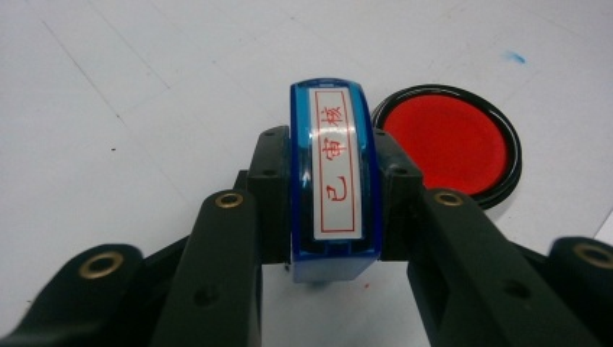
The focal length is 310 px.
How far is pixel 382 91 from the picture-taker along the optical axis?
0.562 feet

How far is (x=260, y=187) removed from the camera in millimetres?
82

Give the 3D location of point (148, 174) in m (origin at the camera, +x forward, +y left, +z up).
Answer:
(0.147, 0.074, -0.001)

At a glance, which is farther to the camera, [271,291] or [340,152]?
[271,291]

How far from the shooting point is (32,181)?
0.474 ft

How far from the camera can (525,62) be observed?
183 millimetres

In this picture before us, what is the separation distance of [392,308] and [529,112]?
129 millimetres

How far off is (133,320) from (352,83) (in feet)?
0.280

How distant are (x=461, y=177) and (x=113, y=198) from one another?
154 mm

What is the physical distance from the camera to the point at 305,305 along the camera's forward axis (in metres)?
0.120

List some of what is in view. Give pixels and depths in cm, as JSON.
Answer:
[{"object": "blue stamp", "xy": [333, 180], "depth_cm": 8.7}, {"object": "white table cover", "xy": [130, 87], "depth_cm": 17.2}]

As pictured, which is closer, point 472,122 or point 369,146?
point 369,146

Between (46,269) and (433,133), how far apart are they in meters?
0.174

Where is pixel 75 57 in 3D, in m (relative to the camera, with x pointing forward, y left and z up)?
(0.184, 0.136, 0.069)

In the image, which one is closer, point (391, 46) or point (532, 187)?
point (532, 187)

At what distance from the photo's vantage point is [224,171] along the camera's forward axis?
5.82 inches

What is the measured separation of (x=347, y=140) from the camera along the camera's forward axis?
0.295 feet

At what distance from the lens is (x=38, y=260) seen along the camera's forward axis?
0.418 feet
